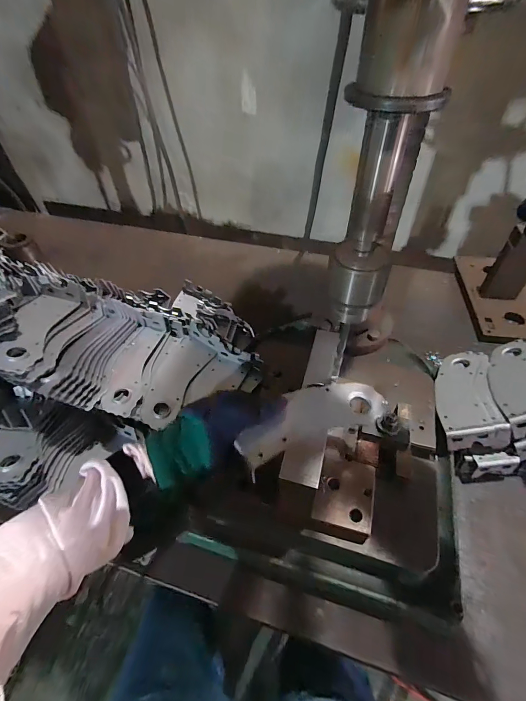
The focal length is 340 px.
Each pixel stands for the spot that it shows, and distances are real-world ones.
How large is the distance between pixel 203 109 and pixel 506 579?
1.423 m

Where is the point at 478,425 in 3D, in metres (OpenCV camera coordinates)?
(0.300, 0.104, 0.476)

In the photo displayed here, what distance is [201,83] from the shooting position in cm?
111.0

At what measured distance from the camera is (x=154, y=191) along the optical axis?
1.349 metres

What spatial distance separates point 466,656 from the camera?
0.389m

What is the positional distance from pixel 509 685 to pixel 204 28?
152.8 cm

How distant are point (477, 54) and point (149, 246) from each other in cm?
96.1

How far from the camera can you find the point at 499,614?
0.417 m

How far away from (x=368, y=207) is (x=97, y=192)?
5.305 feet

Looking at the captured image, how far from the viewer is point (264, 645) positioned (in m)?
0.944

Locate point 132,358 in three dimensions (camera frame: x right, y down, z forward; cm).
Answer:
(-20.4, 1.3, 53.7)

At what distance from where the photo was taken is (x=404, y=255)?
4.229 ft

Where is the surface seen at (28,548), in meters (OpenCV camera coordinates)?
(-0.174, 0.147, 0.254)

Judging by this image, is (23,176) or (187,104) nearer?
(187,104)

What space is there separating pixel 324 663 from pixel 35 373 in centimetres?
63.3

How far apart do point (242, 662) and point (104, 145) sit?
1.798 metres

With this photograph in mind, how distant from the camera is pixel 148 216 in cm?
145.4

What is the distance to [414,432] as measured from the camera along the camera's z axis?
1.633ft

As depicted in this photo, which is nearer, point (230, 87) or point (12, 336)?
point (12, 336)

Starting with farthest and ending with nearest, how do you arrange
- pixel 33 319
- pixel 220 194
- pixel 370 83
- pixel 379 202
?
pixel 220 194 > pixel 33 319 > pixel 379 202 > pixel 370 83

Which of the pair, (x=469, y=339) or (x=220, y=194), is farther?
(x=220, y=194)

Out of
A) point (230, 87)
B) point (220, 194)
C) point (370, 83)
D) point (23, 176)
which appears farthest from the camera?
point (23, 176)

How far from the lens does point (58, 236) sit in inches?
35.40
